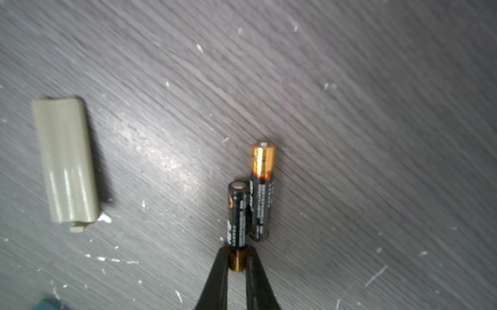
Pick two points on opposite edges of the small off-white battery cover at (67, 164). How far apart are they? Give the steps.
Real span ≈ 6.1 cm
Edge pixels: (56, 99), (79, 231)
Span in the image = √((79 - 56)² + (231 - 99)²) = 134 px
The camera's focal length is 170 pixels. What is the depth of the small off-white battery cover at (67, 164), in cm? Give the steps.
Distance = focal length × real span / span in the image = 170 × 6.1 / 134 = 7.7 cm
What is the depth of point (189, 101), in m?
0.08
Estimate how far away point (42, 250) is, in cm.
10.7
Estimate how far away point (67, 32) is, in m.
0.07
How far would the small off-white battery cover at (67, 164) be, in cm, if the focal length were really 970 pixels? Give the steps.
Distance = focal length × real span / span in the image = 970 × 6.1 / 134 = 44.2 cm
